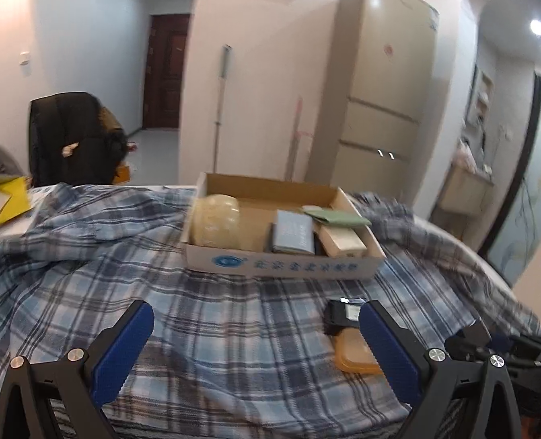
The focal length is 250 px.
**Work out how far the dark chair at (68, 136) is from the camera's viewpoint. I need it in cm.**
95.1 cm

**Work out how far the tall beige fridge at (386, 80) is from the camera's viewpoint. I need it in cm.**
107.4 cm

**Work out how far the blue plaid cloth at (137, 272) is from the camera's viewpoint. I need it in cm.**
23.8 cm

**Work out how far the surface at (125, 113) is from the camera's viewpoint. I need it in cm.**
295.1 cm

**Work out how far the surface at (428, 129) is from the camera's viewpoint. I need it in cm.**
140.7 cm

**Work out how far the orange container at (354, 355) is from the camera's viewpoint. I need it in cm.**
18.0 cm

